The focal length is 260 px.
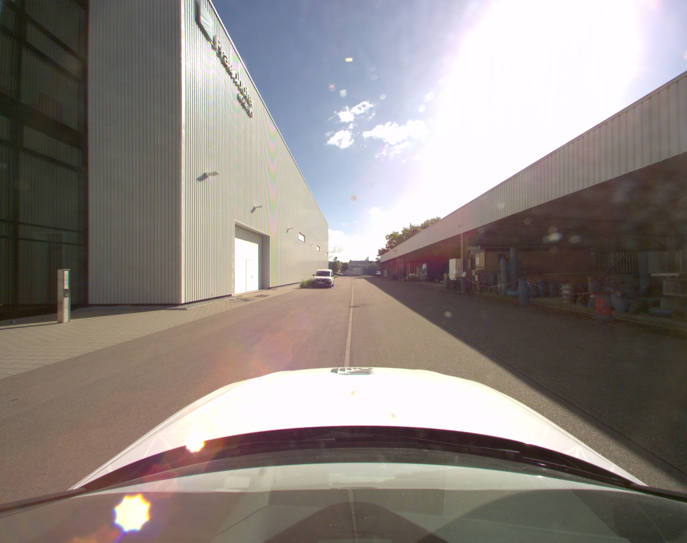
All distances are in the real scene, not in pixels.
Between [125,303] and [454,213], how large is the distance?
19.4 meters

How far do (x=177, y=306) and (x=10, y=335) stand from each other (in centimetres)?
451

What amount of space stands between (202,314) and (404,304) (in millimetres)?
8060

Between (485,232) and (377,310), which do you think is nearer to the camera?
(377,310)

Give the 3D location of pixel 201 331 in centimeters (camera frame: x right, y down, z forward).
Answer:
(-365, 152, 641)

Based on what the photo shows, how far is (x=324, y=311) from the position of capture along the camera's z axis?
10174 millimetres

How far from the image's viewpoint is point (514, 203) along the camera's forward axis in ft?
38.4

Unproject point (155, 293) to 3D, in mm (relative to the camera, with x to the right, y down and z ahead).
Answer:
(-7748, 925, 10361)

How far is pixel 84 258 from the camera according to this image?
10.5m

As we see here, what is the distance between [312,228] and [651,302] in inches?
1547

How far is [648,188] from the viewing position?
39.5ft

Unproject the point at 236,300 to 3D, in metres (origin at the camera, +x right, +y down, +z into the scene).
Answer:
(-5.79, 1.52, 13.29)

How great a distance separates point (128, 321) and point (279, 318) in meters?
4.29

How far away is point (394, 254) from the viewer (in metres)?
46.0

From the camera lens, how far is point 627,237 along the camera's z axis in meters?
20.4

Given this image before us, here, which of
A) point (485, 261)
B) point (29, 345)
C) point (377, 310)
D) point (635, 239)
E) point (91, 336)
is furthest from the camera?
point (635, 239)

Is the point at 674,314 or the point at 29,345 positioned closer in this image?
the point at 29,345

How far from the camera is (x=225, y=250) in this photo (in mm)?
13895

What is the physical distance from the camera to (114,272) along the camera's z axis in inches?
411

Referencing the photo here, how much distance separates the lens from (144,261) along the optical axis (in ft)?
34.1

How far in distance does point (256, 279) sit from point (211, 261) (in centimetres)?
766

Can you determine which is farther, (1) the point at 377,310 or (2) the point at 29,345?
(1) the point at 377,310

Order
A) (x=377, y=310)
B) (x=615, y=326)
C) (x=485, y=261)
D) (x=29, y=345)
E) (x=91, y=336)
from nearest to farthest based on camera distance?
(x=29, y=345) < (x=91, y=336) < (x=615, y=326) < (x=377, y=310) < (x=485, y=261)
